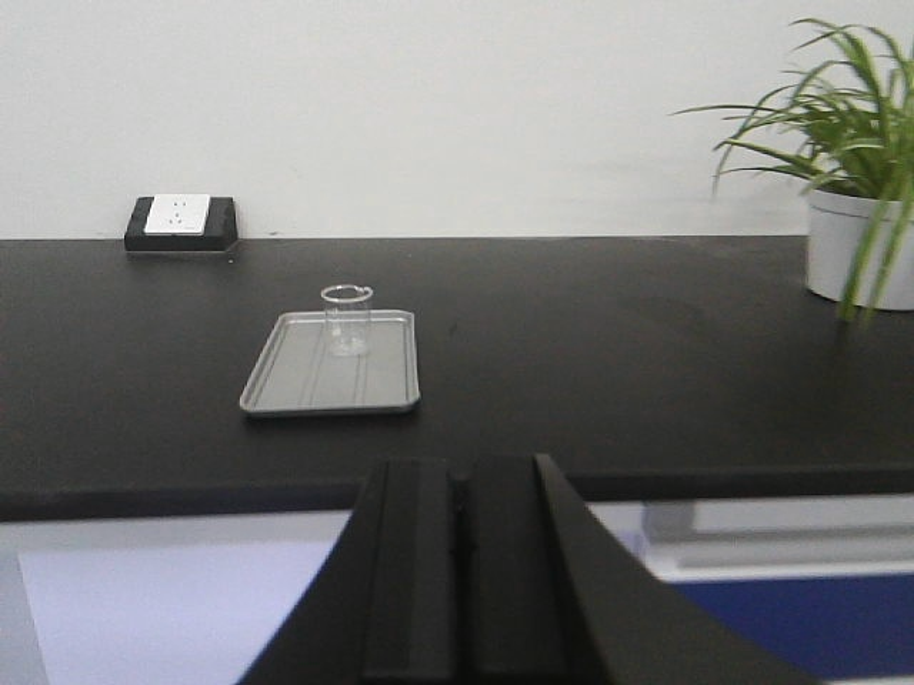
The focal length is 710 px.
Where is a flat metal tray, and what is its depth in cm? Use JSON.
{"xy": [293, 388], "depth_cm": 60.8}
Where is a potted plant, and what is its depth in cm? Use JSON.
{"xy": [857, 186], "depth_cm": 83.3}
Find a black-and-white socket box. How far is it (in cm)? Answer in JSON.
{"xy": [177, 220], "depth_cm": 108.6}
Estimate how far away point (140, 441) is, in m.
0.54
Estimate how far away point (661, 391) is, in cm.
63.4
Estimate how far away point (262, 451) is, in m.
0.53
